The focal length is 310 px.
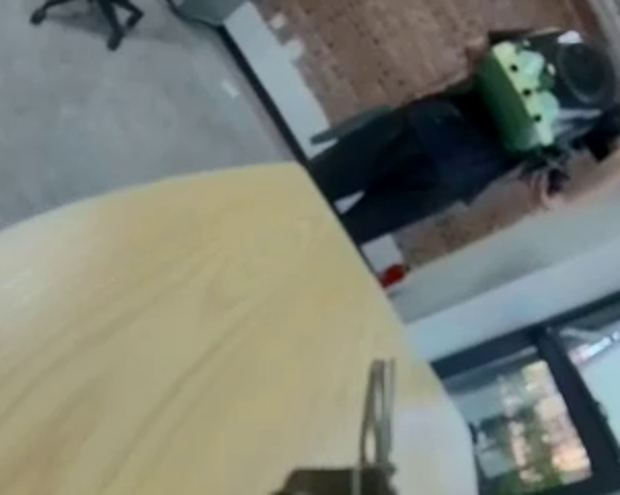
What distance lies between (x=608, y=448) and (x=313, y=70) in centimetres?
292.6

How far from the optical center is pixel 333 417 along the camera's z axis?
0.241 m

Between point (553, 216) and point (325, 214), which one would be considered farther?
point (553, 216)

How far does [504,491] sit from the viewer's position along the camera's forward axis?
69.3 cm

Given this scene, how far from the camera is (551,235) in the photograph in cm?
152.4

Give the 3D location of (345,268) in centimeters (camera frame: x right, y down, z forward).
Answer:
(5.0, 2.8, 44.3)

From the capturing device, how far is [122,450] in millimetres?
116

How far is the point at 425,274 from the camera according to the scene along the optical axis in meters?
2.219

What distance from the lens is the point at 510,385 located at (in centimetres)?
119.1

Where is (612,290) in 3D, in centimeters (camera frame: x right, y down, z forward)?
(140.8, 9.5, 103.7)

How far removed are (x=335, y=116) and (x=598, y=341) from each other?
7.813ft

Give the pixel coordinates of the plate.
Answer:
(376, 420)

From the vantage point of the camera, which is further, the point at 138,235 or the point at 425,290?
the point at 425,290

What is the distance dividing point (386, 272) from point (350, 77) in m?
1.560

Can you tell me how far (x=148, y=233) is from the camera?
20.5 cm

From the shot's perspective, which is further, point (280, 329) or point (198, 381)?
point (280, 329)

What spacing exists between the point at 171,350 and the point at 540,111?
3.037ft

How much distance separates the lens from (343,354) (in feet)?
1.028
